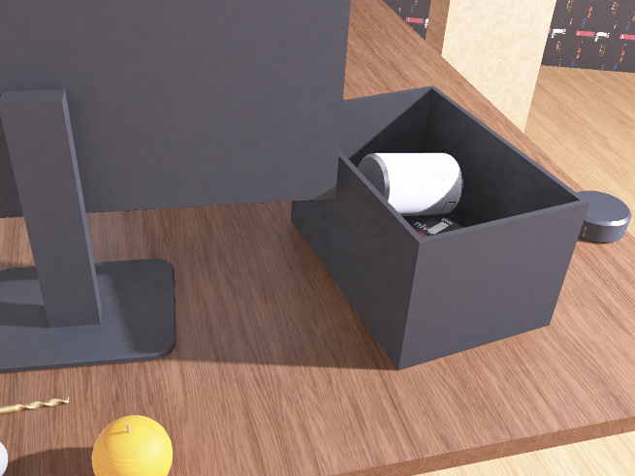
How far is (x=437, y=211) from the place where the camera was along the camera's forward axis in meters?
0.861

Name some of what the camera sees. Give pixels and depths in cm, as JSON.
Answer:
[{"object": "monitor", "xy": [89, 139], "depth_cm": 68.6}, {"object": "can", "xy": [415, 181], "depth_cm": 81.9}]

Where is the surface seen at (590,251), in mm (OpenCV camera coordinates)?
(361, 18, 965)

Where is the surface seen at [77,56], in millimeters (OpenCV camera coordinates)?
(-216, -163, 637)

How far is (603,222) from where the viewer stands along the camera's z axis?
3.155 ft

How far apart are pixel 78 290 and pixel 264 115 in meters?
0.274

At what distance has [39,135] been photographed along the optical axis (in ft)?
2.119

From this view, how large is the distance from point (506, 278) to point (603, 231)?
0.280 meters

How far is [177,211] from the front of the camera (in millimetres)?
992

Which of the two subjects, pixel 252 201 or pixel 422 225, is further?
pixel 422 225

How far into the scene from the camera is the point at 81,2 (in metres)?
0.610

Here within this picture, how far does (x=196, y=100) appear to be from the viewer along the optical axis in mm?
682

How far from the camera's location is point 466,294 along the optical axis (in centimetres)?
74.5

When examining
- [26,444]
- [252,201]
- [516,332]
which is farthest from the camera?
[516,332]

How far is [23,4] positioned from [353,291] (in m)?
0.458

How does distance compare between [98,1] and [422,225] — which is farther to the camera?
[422,225]

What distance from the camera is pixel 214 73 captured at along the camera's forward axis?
0.670 meters

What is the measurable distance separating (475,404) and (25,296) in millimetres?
516
